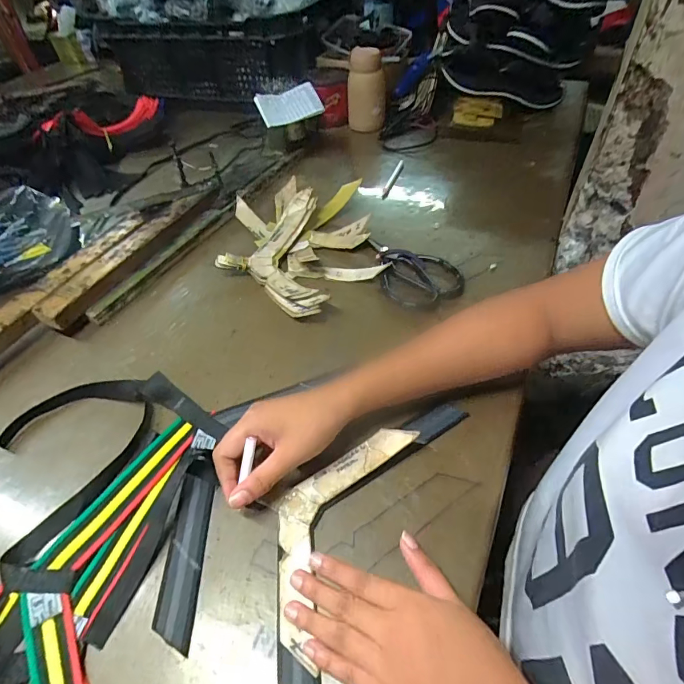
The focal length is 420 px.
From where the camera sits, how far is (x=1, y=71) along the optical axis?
5.442 ft

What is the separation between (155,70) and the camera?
3.267 feet

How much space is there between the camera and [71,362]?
490 mm

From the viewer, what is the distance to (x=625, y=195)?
1.397 feet

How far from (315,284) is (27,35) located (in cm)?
213.1

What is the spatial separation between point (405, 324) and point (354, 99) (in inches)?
23.06

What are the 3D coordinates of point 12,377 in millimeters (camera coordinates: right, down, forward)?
(-380, 41, 484)

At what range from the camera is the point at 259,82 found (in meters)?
0.928

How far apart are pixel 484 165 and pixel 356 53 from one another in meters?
0.350

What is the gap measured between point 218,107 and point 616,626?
1126 millimetres

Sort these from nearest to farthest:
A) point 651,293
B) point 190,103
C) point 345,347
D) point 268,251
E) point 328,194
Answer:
point 651,293 < point 345,347 < point 268,251 < point 328,194 < point 190,103

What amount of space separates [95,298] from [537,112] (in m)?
0.900

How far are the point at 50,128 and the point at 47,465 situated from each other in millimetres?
792

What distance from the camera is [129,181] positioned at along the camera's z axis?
2.728ft

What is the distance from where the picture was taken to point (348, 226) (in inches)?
24.35

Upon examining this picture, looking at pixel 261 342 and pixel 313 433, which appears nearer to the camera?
pixel 313 433

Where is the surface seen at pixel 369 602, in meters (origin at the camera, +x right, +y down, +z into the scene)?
(0.019, 0.178, 0.286)

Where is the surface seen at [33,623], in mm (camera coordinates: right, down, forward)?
(-223, 203, 302)

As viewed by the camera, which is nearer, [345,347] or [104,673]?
[104,673]

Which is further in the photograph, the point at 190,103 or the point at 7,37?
the point at 7,37

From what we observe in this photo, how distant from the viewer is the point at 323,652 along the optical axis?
11.06 inches

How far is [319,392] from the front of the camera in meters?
0.365

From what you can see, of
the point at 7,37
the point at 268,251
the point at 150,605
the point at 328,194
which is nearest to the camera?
the point at 150,605
